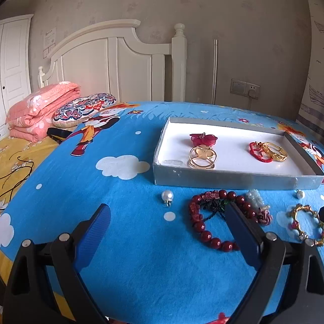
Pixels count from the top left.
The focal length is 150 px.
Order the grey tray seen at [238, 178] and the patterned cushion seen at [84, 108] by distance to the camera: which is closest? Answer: The grey tray
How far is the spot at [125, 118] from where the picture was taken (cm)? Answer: 40.1 cm
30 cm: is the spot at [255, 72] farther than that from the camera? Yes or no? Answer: Yes
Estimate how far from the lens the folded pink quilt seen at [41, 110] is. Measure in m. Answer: 0.715 m
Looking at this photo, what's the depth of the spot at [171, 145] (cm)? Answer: 27.1 cm
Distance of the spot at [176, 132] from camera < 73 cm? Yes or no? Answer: Yes
